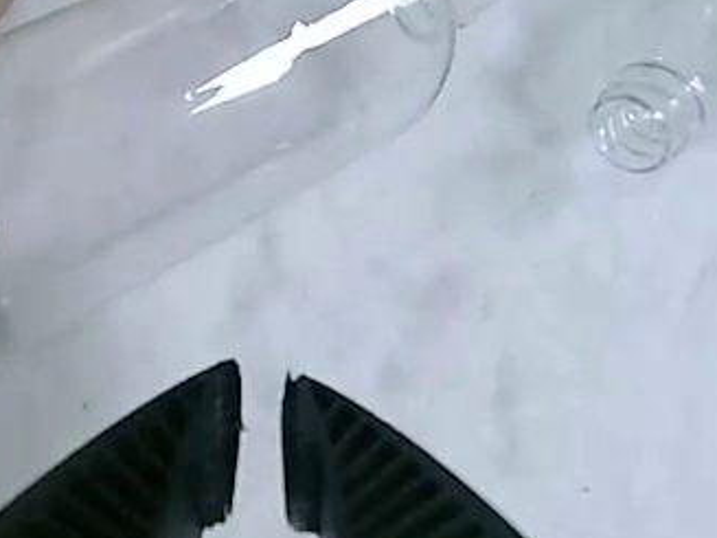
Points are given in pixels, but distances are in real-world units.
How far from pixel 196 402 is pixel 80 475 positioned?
0.068 ft

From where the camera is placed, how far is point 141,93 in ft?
0.58

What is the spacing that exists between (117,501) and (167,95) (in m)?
0.09

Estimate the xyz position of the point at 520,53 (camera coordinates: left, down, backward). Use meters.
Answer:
(-0.037, -0.049, -0.229)

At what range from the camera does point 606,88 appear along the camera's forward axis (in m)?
0.22

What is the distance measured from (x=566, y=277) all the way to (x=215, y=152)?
8.1 centimetres

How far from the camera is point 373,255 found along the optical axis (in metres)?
0.20

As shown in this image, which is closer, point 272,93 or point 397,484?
point 397,484

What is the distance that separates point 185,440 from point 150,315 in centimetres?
5.5

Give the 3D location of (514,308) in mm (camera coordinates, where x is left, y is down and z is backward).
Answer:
(-32, 8, -205)

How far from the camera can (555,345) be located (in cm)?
20.6

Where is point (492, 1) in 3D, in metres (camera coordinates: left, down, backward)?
(-0.031, -0.062, -0.232)

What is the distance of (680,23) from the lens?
0.22 m

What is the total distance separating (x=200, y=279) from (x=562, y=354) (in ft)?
0.25

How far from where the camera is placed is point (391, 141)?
0.676ft

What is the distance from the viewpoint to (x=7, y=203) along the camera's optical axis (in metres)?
0.16

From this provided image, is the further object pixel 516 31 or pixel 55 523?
pixel 516 31

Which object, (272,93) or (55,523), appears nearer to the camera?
(55,523)

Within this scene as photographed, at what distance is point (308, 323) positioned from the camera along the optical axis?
184 mm

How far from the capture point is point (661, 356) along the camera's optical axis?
21.6 centimetres

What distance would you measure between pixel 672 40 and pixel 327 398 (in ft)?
0.44
